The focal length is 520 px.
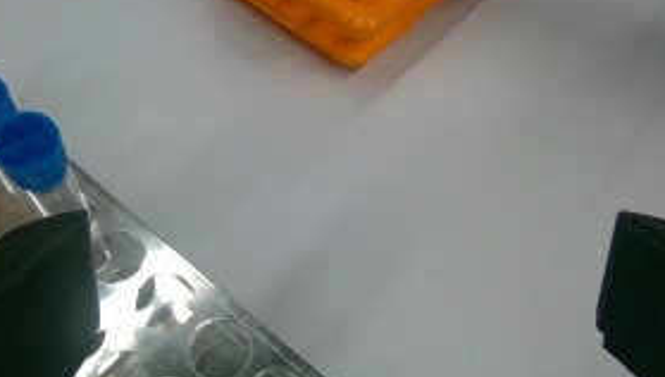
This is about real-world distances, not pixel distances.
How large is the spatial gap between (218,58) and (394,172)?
12.8 cm

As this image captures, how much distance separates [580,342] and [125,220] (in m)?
0.220

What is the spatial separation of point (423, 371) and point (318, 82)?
17.5 centimetres

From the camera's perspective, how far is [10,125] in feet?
0.395

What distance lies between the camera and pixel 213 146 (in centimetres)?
27.9

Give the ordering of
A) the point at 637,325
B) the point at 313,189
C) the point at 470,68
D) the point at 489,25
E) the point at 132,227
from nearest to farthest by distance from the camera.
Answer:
the point at 637,325 → the point at 132,227 → the point at 313,189 → the point at 470,68 → the point at 489,25

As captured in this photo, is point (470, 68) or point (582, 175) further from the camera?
point (470, 68)

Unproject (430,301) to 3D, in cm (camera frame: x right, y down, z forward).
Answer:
(4.7, 5.5, 25.5)

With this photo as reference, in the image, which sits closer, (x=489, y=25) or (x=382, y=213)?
(x=382, y=213)

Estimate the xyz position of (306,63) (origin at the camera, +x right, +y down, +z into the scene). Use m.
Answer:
(-0.017, -0.078, 0.323)

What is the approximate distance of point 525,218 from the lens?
29.1cm

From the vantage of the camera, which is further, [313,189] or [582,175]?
[582,175]

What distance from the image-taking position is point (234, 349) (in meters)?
0.155

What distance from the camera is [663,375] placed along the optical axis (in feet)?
0.262

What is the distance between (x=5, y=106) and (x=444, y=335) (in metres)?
0.203

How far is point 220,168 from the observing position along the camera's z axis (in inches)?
10.74

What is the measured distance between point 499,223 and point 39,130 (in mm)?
233

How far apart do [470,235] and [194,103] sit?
0.556 ft

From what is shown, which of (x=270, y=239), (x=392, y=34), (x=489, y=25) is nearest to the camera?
(x=270, y=239)

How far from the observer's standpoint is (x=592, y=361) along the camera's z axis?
0.834 ft

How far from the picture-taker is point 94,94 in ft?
0.928

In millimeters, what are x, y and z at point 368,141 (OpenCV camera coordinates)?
(20, -27, 299)

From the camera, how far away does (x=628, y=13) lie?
0.407 meters
